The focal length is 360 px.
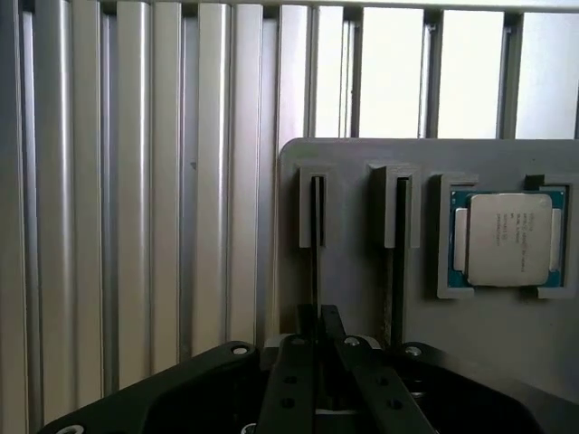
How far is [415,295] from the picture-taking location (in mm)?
177

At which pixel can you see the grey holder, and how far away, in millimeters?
(362, 160), 174 millimeters

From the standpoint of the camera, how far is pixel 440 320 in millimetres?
178

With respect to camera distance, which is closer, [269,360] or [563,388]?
[269,360]

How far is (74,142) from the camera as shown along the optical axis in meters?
0.18

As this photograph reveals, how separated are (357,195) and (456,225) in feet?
0.15

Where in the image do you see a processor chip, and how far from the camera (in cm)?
(509,240), 16.0 cm

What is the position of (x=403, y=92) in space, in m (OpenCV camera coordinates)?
(0.057, -0.064, 0.177)

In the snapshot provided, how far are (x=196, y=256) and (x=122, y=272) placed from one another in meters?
0.04

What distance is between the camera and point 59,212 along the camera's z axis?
0.18 metres

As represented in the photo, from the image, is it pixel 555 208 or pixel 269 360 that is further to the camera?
pixel 555 208

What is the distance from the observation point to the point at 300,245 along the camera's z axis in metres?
0.15

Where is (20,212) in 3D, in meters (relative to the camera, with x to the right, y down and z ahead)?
(-0.138, -0.005, 0.181)

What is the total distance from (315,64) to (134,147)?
100 millimetres

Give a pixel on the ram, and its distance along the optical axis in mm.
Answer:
(316, 238), 154 mm

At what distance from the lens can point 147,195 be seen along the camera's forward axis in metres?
0.18

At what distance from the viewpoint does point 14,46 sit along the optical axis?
0.17 m

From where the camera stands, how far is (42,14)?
175 mm

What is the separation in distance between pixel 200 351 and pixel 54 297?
3.18 inches
